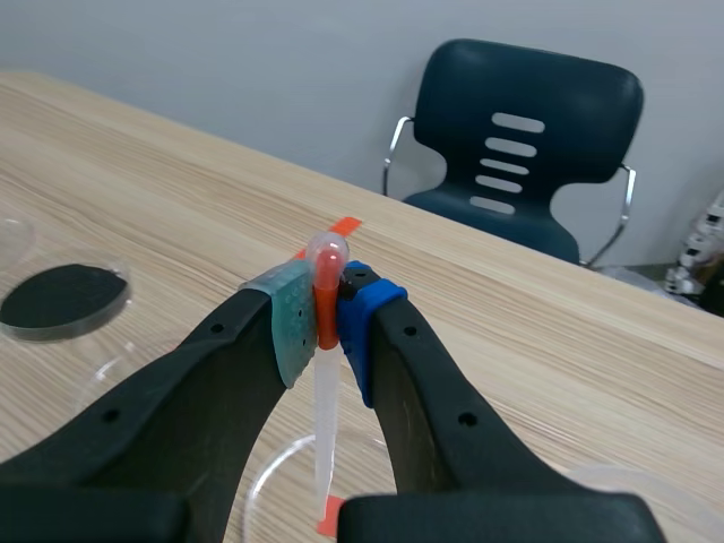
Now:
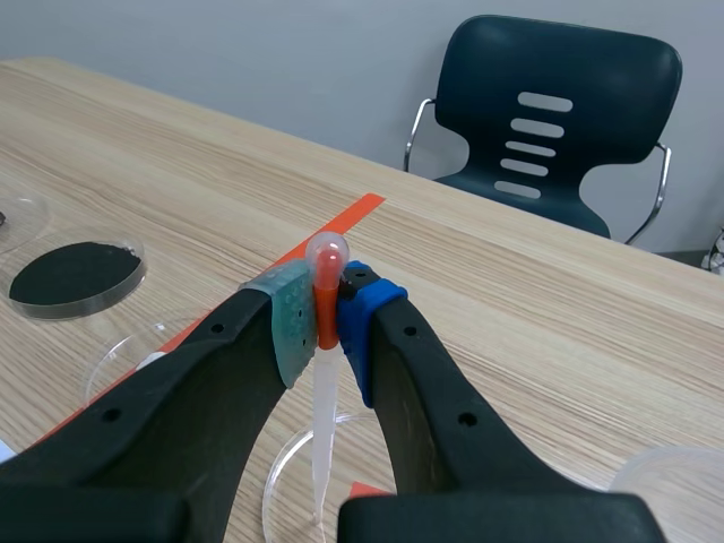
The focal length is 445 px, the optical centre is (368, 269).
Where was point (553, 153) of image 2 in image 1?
[526, 171]
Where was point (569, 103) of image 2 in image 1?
[541, 124]
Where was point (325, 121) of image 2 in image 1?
[306, 136]
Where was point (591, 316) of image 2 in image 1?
[550, 337]
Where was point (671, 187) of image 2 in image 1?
[635, 205]
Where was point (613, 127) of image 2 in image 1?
[582, 148]
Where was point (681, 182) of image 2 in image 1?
[647, 199]
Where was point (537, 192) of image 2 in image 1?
[511, 208]
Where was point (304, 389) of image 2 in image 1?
[283, 409]
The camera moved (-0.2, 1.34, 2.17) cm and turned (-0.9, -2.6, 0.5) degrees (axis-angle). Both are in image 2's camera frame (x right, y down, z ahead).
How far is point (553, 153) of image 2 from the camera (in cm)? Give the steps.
Same point in image 1: (526, 171)
Lens distortion: small
With the camera's turn undone = (526, 171) rotated by (0.9, 2.6, -0.5) degrees = (549, 160)
Parallax in y = 160 - 153 = 7 px, too small to triangulate
Depth: about 97.2 cm
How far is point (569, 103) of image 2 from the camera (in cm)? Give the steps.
Same point in image 1: (541, 124)
Lens distortion: small
With the camera's turn undone = (541, 124) rotated by (0.9, 2.6, -0.5) degrees = (564, 112)
Parallax in y = 112 - 103 = 9 px, too small to triangulate
Depth: about 89.8 cm
